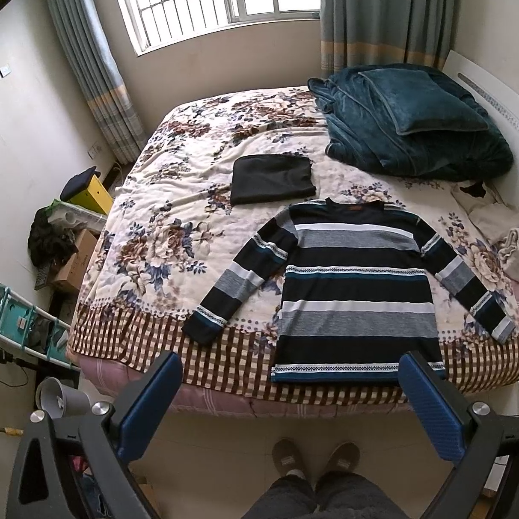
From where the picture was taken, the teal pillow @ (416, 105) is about eighty-five centimetres away.
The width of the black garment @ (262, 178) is thirty-three centimetres.
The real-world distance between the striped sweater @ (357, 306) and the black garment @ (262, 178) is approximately sixty-four centimetres.
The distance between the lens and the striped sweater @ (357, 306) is seventy-five centimetres.
